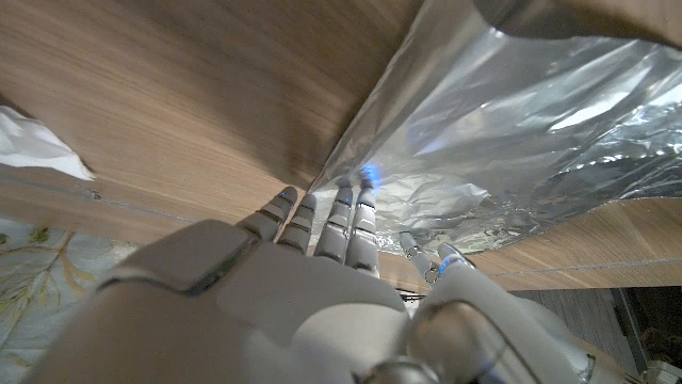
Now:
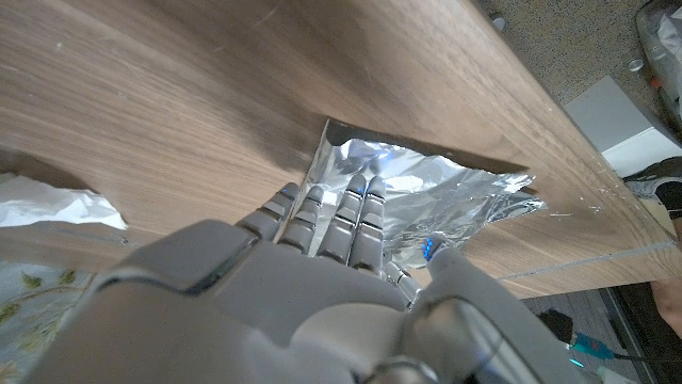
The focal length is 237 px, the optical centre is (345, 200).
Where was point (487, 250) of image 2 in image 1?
[575, 238]
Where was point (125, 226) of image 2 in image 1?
[90, 176]
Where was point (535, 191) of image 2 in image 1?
out of view
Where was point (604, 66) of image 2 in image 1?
out of view
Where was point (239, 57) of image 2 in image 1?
out of view
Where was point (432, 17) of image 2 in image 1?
out of view
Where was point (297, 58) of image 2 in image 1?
out of view
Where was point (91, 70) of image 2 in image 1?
out of view
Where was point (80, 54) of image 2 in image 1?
out of view
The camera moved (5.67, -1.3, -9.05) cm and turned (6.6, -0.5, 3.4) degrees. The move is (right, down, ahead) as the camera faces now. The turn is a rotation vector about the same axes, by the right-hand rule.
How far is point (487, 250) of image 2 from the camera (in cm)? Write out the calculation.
Match in image 1: (575, 238)
Lens distortion: small
Corrected for the turn = (575, 238) rotated by (-6.6, 0.5, -3.4) degrees = (587, 253)
Parallax in x = 587 − 487 = 100 px
Pixels from centre = 587 − 345 = 242 px
Depth = (focal length × move right − pixels from centre × move ahead) / parallax = (237 × 5.67 − 242 × (-9.05)) / 100 = (1343.79 − (-2190.1)) / 100 = 3533.89 / 100 = 35.3 cm
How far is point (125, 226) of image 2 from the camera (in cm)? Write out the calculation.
Match in image 1: (90, 176)
Lens distortion: small
Corrected for the turn = (90, 176) rotated by (-6.6, 0.5, -3.4) degrees = (95, 218)
Parallax in x = 95 − 125 = -30 px
Pixels from centre = 95 − 345 = -250 px
Depth = (focal length × move right − pixels from centre × move ahead) / parallax = (237 × 5.67 − (-250) × (-9.05)) / (-30) = (1343.79 − 2262.5) / (-30) = -918.71 / (-30) = 30.6 cm
